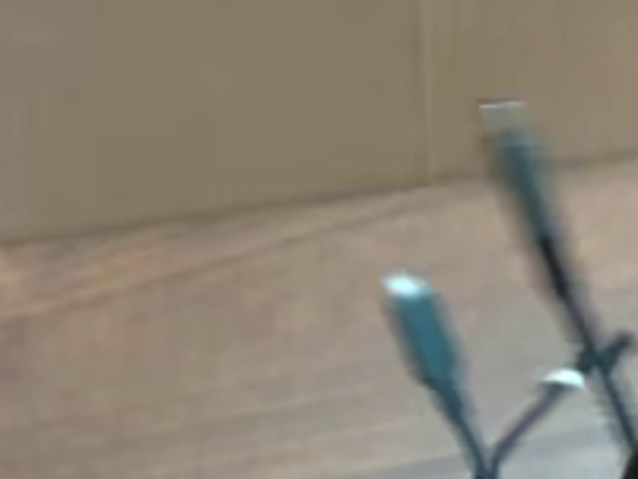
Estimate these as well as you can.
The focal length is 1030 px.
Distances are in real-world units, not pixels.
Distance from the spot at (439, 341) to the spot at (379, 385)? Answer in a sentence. distance from the spot at (379, 385) to the spot at (439, 341) is roughly 4 centimeters
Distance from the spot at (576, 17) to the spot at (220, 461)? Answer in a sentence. distance from the spot at (220, 461) to the spot at (576, 17) is roughly 28 centimeters
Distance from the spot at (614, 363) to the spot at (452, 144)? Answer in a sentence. distance from the spot at (452, 144) to the spot at (614, 363) is roughly 15 centimeters
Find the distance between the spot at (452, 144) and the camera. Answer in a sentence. In this image, the depth of the spot at (452, 144) is roughly 58 centimeters.
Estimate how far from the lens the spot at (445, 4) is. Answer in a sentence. The estimated depth of the spot at (445, 4) from the camera is 49 centimeters.
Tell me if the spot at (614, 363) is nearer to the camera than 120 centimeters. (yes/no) Yes
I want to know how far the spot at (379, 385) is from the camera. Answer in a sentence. The spot at (379, 385) sits 55 centimeters from the camera.
